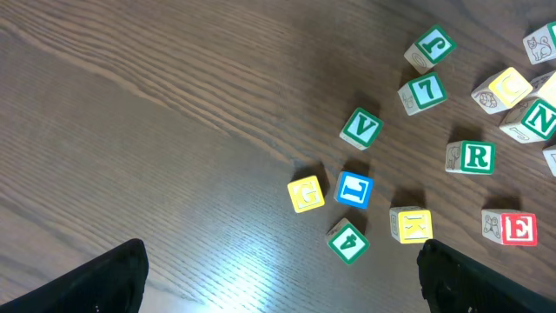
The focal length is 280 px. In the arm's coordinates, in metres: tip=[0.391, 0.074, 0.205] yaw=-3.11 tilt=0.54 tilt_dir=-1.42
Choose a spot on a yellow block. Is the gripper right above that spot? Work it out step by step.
Yellow block: pixel (304, 188)
Spot straight below the gripper: (291, 205)
Error right in the picture ≈ 0.012 m
Error up in the picture ≈ 0.018 m
Picture right, in the arm's axes = (cos(yaw), sin(yaw)) = (cos(-3.11), sin(-3.11)) = (-1.000, -0.032)
Picture up, in the arm's axes = (-sin(yaw), cos(yaw)) = (0.032, -1.000)
Move = error right × picture right + error up × picture up = 0.012 × (-1.000, -0.032) + 0.018 × (0.032, -1.000) = (-0.011, -0.018) m
Target = tip + move = (0.391, 0.074) + (-0.011, -0.018) = (0.380, 0.056) m
Distance to move = √((-0.011)² + (-0.018)²) = 0.021 m
Lined up (within 0.02 m)? 0.021 ≥ 0.02, so no
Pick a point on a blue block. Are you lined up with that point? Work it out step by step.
Blue block: pixel (354, 186)
Spot straight below the gripper: (291, 205)
Error right in the picture ≈ 0.060 m
Error up in the picture ≈ 0.020 m
Picture right, in the arm's axes = (cos(yaw), sin(yaw)) = (cos(-3.11), sin(-3.11)) = (-1.000, -0.032)
Picture up, in the arm's axes = (-sin(yaw), cos(yaw)) = (0.032, -1.000)
Move = error right × picture right + error up × picture up = 0.060 × (-1.000, -0.032) + 0.020 × (0.032, -1.000) = (-0.059, -0.022) m
Target = tip + move = (0.391, 0.074) + (-0.059, -0.022) = (0.332, 0.052) m
Distance to move = √((-0.059)² + (-0.022)²) = 0.063 m
Lined up (within 0.02 m)? 0.063 ≥ 0.02, so no
